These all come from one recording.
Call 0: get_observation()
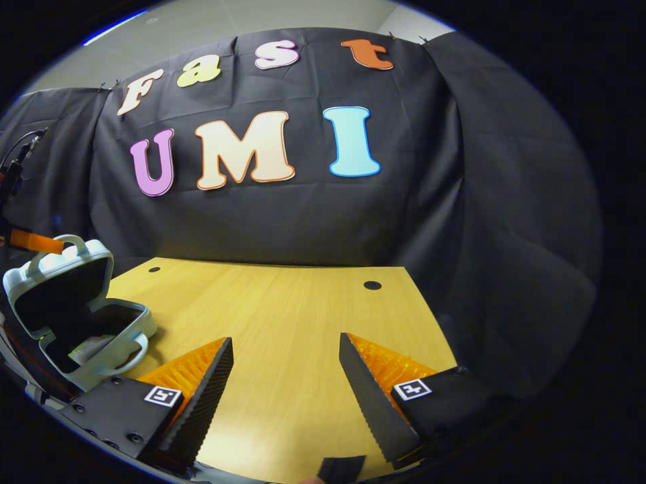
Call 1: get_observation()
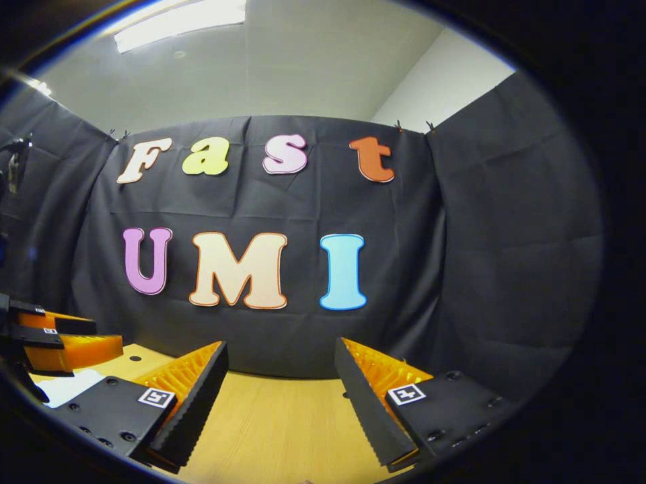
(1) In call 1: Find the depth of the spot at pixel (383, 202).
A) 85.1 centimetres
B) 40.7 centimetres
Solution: A
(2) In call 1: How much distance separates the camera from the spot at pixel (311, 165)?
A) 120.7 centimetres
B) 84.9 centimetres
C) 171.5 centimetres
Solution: B
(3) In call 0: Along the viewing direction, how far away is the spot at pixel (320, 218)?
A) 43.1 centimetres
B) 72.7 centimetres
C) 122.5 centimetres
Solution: B
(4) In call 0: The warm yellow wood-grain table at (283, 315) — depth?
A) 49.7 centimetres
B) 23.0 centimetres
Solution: A
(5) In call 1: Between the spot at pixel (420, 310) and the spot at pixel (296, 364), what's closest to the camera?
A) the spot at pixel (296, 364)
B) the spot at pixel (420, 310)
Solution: A
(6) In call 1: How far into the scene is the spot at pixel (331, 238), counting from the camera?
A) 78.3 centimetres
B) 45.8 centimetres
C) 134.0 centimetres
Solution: A
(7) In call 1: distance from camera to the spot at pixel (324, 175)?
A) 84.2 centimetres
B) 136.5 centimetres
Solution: A
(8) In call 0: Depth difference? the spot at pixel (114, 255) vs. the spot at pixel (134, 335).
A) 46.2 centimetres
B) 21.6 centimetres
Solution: A
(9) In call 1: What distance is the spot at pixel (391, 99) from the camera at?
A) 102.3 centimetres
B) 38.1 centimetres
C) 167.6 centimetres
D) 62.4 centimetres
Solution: C
